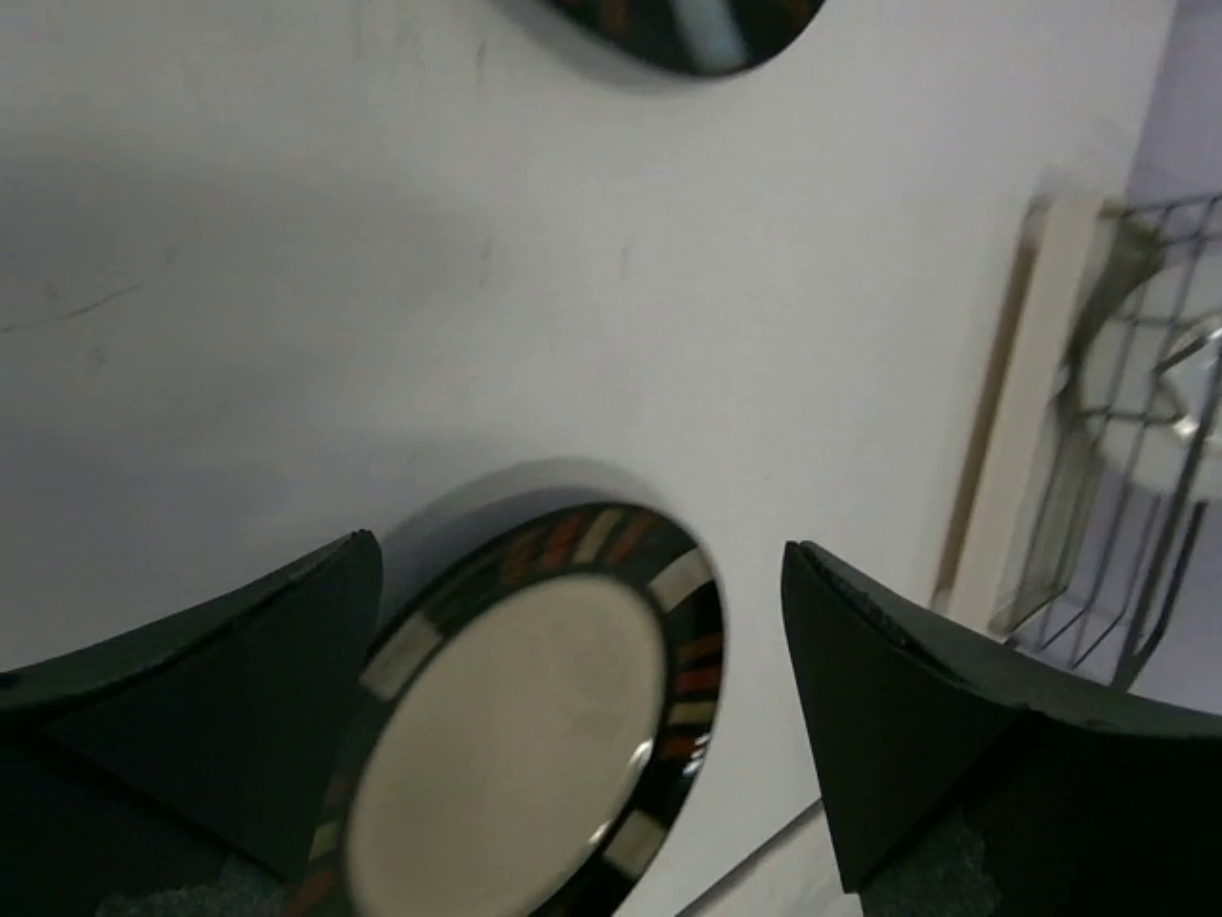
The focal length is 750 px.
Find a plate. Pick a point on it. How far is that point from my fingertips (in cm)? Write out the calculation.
Where the fingertips would meet: pixel (578, 552), depth ≈ 14.9 cm
Plate: pixel (1127, 362), depth ≈ 63.5 cm
Forward = object depth − fingertip depth = 63.5 − 14.9 = 48.6 cm
Right of the fingertips ≈ 45.2 cm
Down from the fingertips ≈ -10.5 cm
Total distance = √(forward² + right² + down²) = √(48.6² + 45.2² + (-10.5)²) = 67.2 cm
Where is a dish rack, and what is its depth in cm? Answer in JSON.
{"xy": [1066, 558], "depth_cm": 77.5}
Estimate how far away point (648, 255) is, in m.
0.289
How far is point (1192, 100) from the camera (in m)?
0.750
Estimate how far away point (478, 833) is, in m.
0.303
